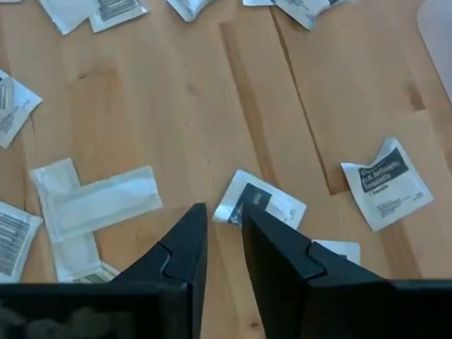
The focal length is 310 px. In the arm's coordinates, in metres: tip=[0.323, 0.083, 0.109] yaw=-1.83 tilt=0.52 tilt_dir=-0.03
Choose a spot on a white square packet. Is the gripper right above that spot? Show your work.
White square packet: pixel (248, 189)
Where the gripper would land: (237, 216)
Error right in the image ≈ 0.008 m
Error up in the image ≈ 0.020 m
Image right, in the arm's axes = (cos(yaw), sin(yaw)) = (cos(-1.83), sin(-1.83)) = (-0.256, -0.967)
Image up, in the arm's axes = (-sin(yaw), cos(yaw)) = (0.967, -0.256)
Move = error right × image right + error up × image up = 0.008 × (-0.256, -0.967) + 0.020 × (0.967, -0.256) = (0.017, -0.013) m
New position = tip + move = (0.323, 0.083) + (0.017, -0.013) = (0.340, 0.070) m
Length of the move = √(0.017² + (-0.013)²) = 0.021 m
Lined up (within 0.02 m)? 0.021 ≥ 0.02, so no
